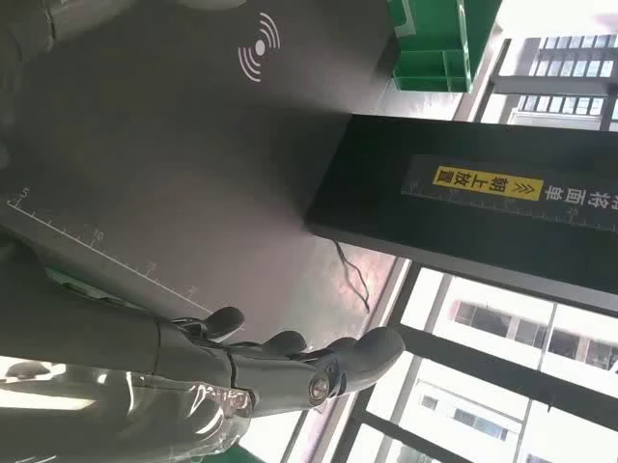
Estimate how far point [485, 181] lies from point [112, 149] in the physical scene. Tell me briefly. A string stretched from point [112, 149] to point [485, 181] would measure 29 cm.
Quick check: how far is point [253, 211] from point [214, 81]? Tell me briefly. A straight line from point [253, 211] to point [214, 81] would be 11 cm long.
Is point [112, 149] nearer to the point the photo was taken from than point [297, 100]? True or false? true
At what distance from the camera does point [439, 259] appear? Tell me briefly. Relative to the camera, point [439, 259] sits at a depth of 35 cm.
Which is the more distant of point [214, 81] and point [485, 181]? Tell me briefly. Of the pair point [214, 81] and point [485, 181], the one farther out is point [485, 181].
Range to point [253, 211]? Tell me briefly. Along the camera's viewing axis, point [253, 211] is 35 cm out.
what's the real distance point [439, 259] to point [297, 100]
Tell me briefly. A string stretched from point [439, 259] to point [297, 100] would measure 18 cm.
